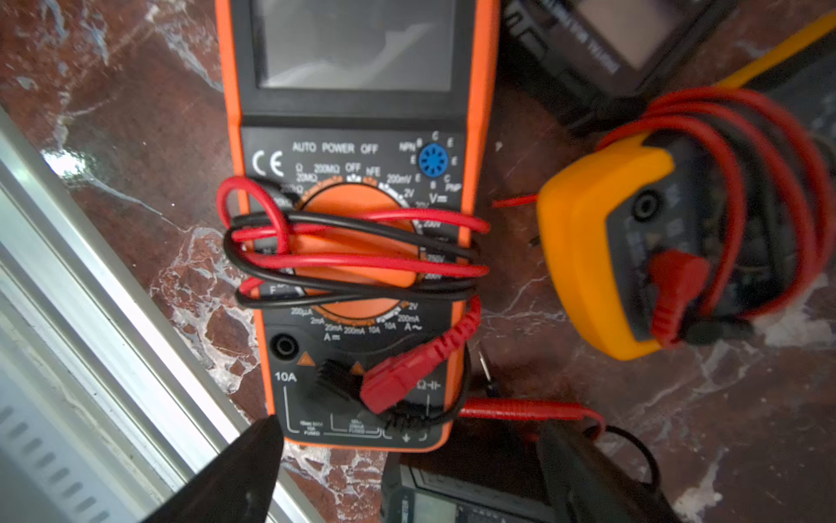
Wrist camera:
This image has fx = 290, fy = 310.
If the dark-cased meter seen at (588,45) must end up exactly halfway across the photo, which way does it travel, right or left?
Answer:
left
Which direction should the dark-cased meter seen at (588,45) be nudged, right or left, to bring it sideways toward the orange-cased multimeter seen at (355,199) in the picture?
Answer:
left
Which side of the yellow-cased multimeter seen at (601,253), right or left, should a spoon go if it must sit between the yellow-cased multimeter seen at (601,253) and the orange-cased multimeter seen at (355,199) in the picture?
Answer:
left
If you rotated this photo by 180 degrees, would the yellow-cased multimeter seen at (601,253) be the lower of the two, compared with the dark-cased meter seen at (588,45)?
Answer:
no
